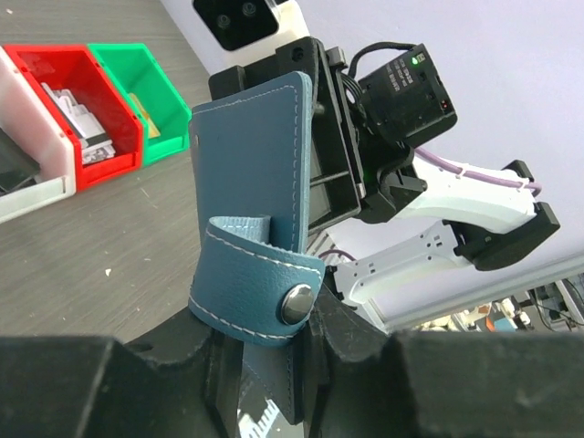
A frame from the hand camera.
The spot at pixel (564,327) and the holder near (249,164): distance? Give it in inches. 44.5
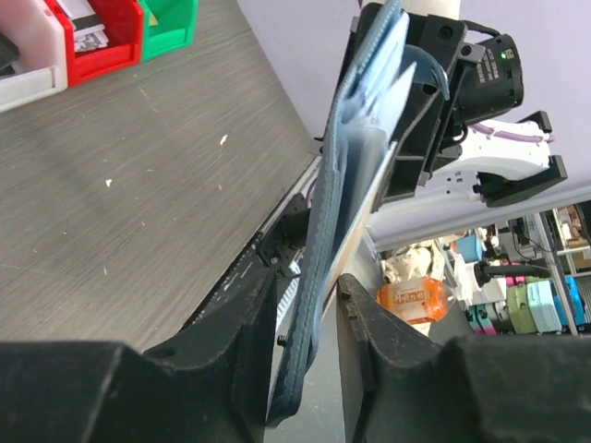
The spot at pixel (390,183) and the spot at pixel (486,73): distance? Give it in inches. 4.9
